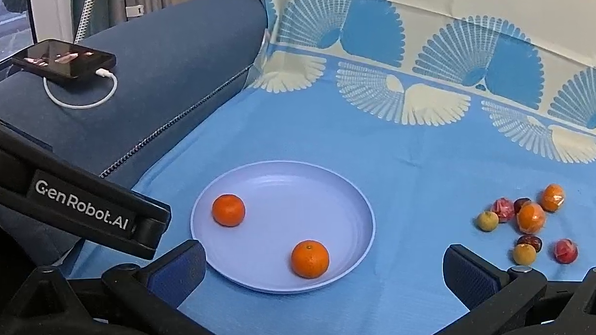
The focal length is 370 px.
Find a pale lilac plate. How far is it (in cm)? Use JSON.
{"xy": [357, 203], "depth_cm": 42.8}
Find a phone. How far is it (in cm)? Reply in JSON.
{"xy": [66, 59], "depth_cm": 35.8}
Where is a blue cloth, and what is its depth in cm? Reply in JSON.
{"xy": [425, 144], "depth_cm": 57.5}
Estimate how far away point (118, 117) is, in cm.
39.5
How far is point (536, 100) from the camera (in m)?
0.667
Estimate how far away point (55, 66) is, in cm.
34.1
